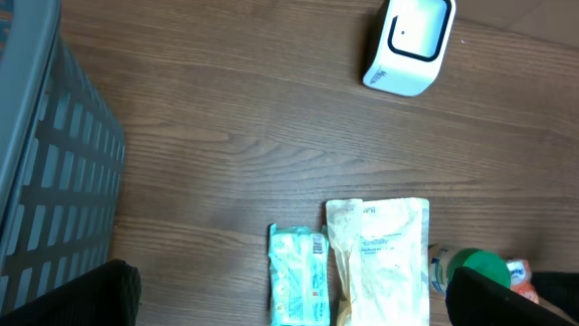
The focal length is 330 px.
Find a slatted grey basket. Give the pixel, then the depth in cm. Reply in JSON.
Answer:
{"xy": [37, 184], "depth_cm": 18.1}

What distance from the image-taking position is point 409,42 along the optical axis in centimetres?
41.6

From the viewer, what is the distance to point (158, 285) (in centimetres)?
39.0

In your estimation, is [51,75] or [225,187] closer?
[51,75]

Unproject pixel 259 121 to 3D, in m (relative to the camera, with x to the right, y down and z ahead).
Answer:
(-0.040, -0.056, 0.441)

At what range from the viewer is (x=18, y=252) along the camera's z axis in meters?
0.170

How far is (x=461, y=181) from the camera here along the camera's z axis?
47.7 centimetres

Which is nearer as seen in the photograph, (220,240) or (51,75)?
(51,75)

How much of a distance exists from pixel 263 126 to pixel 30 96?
31.4 cm

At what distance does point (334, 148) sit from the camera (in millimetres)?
452

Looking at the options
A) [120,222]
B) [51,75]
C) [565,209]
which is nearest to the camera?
[51,75]

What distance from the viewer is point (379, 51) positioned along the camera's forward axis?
41.6 centimetres

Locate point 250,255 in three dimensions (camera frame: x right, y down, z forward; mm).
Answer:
(-49, 116, 412)

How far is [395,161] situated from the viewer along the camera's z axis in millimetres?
464

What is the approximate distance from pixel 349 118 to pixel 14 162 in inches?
15.33

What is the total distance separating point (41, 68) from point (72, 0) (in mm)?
375

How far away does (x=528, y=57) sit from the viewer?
52.9cm

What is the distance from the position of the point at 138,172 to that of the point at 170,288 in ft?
0.480
